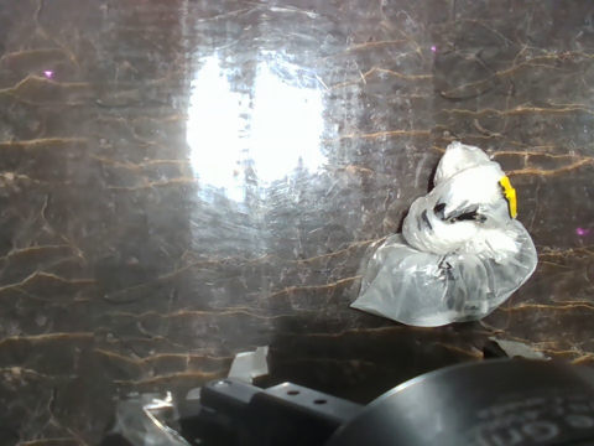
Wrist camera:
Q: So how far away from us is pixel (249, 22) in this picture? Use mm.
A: 420 mm
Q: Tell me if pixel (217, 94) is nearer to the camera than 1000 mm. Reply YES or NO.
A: YES
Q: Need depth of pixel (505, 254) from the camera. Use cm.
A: 38.2 cm
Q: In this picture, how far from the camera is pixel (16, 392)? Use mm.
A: 416 mm
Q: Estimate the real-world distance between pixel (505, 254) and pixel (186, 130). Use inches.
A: 9.6 in
